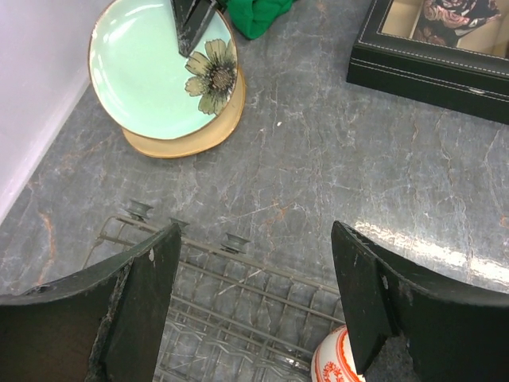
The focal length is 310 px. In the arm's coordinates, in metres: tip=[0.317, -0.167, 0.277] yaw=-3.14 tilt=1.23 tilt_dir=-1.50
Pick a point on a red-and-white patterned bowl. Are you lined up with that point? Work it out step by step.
Red-and-white patterned bowl: at (332, 365)
Where the gripper would land, going straight down: (300, 275)
Offset right in the image ~ 0.032 m
Offset up in the image ~ -0.088 m
Image right, in the arm's axes = (cos(yaw), sin(yaw)) = (cos(-3.14), sin(-3.14)) = (-1.000, -0.002)
Image up, in the arm's axes = (-sin(yaw), cos(yaw)) = (0.002, -1.000)
Move = offset right * image right + offset up * image up = 0.032 * (-1.000, -0.002) + (-0.088) * (0.002, -1.000) = (-0.032, 0.088) m
New position = tip + move = (0.317, -0.167) + (-0.032, 0.088) = (0.285, -0.079) m
Distance to move = sqrt((-0.032)**2 + 0.088**2) = 0.094 m
Lined up (within 0.02 m)? 0.094 >= 0.02, so no
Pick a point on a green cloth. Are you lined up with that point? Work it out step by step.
Green cloth: at (253, 16)
Where the gripper would land, going straight down: (300, 275)
Offset right in the image ~ -0.049 m
Offset up in the image ~ 0.387 m
Image right, in the arm's axes = (cos(yaw), sin(yaw)) = (cos(-3.14), sin(-3.14)) = (-1.000, -0.002)
Image up, in the arm's axes = (-sin(yaw), cos(yaw)) = (0.002, -1.000)
Move = offset right * image right + offset up * image up = -0.049 * (-1.000, -0.002) + 0.387 * (0.002, -1.000) = (0.050, -0.387) m
New position = tip + move = (0.317, -0.167) + (0.050, -0.387) = (0.367, -0.554) m
Distance to move = sqrt(0.050**2 + (-0.387)**2) = 0.390 m
Lined up (within 0.02 m)? 0.390 >= 0.02, so no
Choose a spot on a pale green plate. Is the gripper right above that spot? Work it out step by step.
Pale green plate: at (161, 95)
Where the gripper would land, going straight down: (300, 275)
Offset right in the image ~ -0.170 m
Offset up in the image ~ 0.234 m
Image right, in the arm's axes = (cos(yaw), sin(yaw)) = (cos(-3.14), sin(-3.14)) = (-1.000, -0.002)
Image up, in the arm's axes = (-sin(yaw), cos(yaw)) = (0.002, -1.000)
Move = offset right * image right + offset up * image up = -0.170 * (-1.000, -0.002) + 0.234 * (0.002, -1.000) = (0.170, -0.234) m
New position = tip + move = (0.317, -0.167) + (0.170, -0.234) = (0.487, -0.401) m
Distance to move = sqrt(0.170**2 + (-0.234)**2) = 0.289 m
Lined up (within 0.02 m)? 0.289 >= 0.02, so no
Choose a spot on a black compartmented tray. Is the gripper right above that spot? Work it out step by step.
Black compartmented tray: at (435, 52)
Where the gripper would land, going straight down: (300, 275)
Offset right in the image ~ 0.182 m
Offset up in the image ~ 0.253 m
Image right, in the arm's axes = (cos(yaw), sin(yaw)) = (cos(-3.14), sin(-3.14)) = (-1.000, -0.002)
Image up, in the arm's axes = (-sin(yaw), cos(yaw)) = (0.002, -1.000)
Move = offset right * image right + offset up * image up = 0.182 * (-1.000, -0.002) + 0.253 * (0.002, -1.000) = (-0.181, -0.253) m
New position = tip + move = (0.317, -0.167) + (-0.181, -0.253) = (0.136, -0.420) m
Distance to move = sqrt((-0.181)**2 + (-0.253)**2) = 0.311 m
Lined up (within 0.02 m)? 0.311 >= 0.02, so no
